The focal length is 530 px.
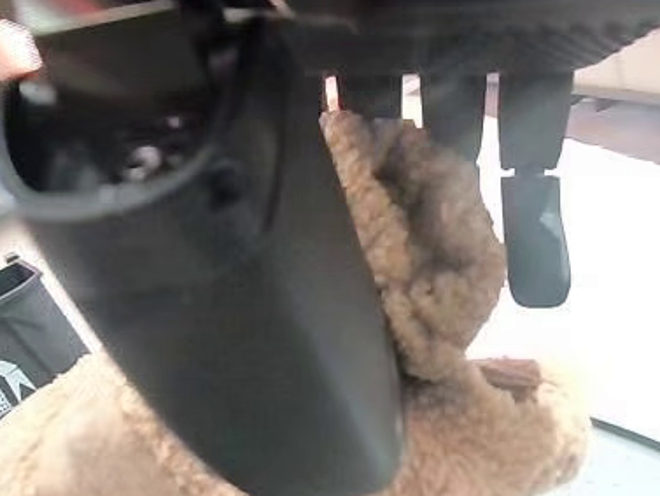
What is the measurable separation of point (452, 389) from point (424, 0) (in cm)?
6.8

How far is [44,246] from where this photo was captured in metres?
0.059

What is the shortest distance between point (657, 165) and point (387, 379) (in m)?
1.043

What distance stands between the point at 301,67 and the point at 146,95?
0.071ft

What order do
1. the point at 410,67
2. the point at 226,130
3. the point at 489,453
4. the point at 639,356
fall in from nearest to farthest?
the point at 226,130, the point at 410,67, the point at 489,453, the point at 639,356

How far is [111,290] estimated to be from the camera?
6.0cm

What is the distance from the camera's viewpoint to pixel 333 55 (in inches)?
2.83

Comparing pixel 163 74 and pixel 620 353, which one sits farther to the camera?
pixel 620 353

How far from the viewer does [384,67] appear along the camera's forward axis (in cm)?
7.6

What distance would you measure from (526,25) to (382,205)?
0.038m

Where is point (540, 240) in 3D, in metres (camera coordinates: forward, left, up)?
(0.120, -0.050, 0.002)

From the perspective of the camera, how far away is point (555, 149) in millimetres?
113

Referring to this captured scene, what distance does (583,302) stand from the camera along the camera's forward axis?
697 mm

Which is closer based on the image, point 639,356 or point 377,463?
point 377,463

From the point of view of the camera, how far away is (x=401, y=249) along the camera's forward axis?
0.088 metres

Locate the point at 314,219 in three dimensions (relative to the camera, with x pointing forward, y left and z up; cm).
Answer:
(6.5, 0.2, 0.3)

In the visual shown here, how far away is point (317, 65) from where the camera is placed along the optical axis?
0.241ft
